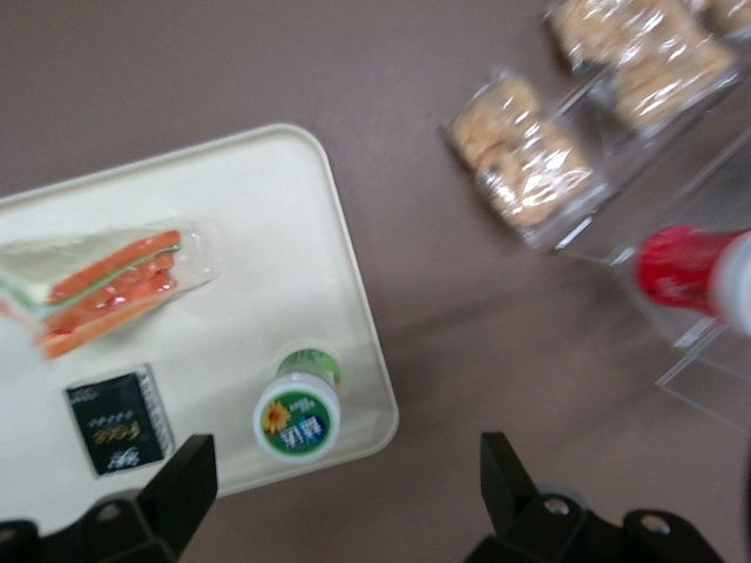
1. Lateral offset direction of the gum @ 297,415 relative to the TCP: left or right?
Left.
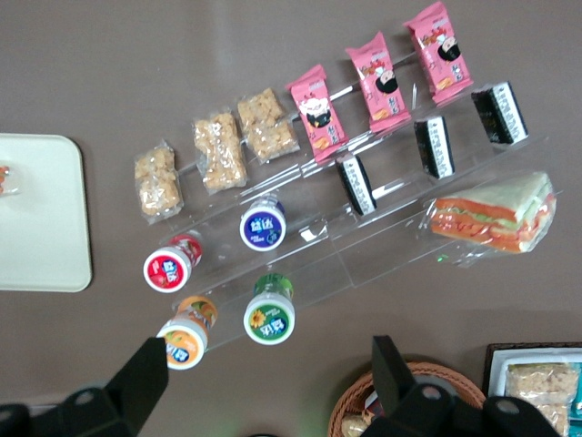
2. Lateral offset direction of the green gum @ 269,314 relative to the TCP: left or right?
Left.
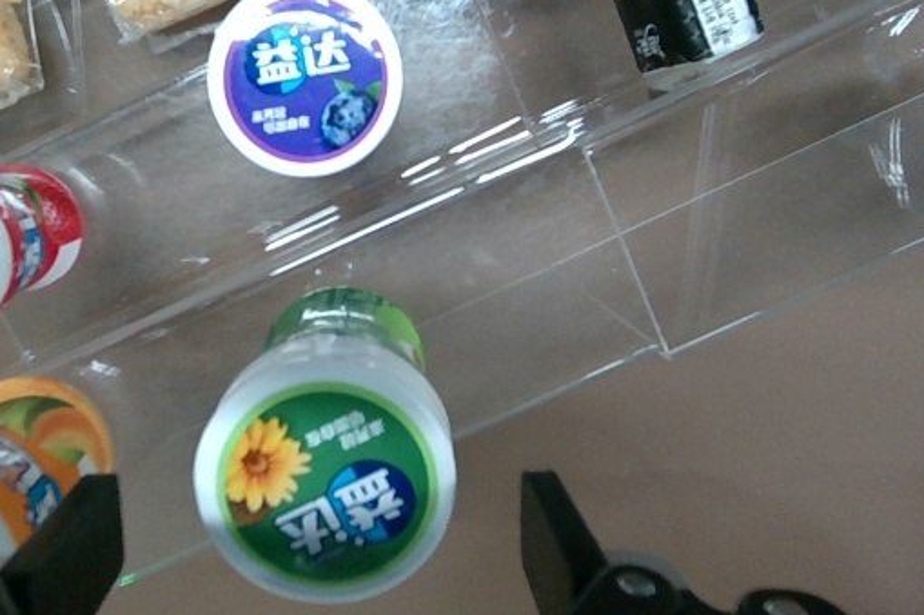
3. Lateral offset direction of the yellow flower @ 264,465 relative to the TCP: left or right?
Left.
